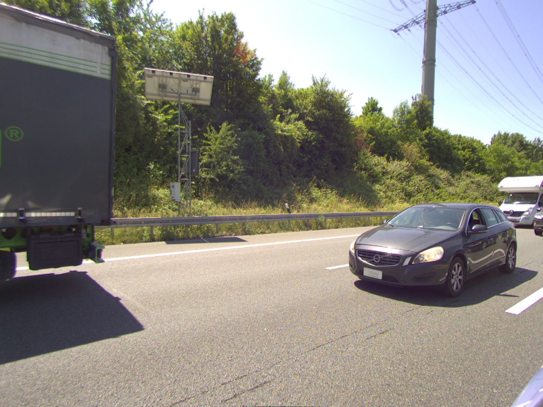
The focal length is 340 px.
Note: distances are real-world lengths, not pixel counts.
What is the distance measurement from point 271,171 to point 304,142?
5162 mm

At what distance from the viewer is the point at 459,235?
17.8ft

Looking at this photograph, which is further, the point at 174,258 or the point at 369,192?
the point at 369,192

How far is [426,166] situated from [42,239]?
37.7 metres

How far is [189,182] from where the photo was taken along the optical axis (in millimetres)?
18044

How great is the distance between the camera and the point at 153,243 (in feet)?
36.6

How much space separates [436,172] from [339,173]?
18.8 m

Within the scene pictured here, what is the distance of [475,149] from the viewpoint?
52122 millimetres

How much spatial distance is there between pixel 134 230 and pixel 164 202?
12.6 feet

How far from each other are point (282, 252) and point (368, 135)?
31.0 metres

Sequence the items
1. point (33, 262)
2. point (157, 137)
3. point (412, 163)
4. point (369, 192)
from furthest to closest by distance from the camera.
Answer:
point (412, 163) > point (369, 192) > point (157, 137) > point (33, 262)

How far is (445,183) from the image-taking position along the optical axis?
36558mm

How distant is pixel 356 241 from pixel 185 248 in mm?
5649

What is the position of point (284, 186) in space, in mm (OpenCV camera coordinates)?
(908, -1068, 22455)

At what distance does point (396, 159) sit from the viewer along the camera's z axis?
34759 millimetres

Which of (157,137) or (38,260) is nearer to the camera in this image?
(38,260)

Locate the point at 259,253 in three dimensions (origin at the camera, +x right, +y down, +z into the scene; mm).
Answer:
(-324, 1313, 9189)

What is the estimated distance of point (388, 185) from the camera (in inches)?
1207

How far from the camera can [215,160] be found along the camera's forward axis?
1848 cm

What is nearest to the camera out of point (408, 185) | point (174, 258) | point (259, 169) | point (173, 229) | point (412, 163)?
point (174, 258)

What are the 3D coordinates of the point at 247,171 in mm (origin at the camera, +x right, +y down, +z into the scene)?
(-1493, -1917, 20830)

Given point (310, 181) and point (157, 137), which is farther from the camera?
point (310, 181)

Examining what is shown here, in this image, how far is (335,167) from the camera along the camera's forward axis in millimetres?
31430
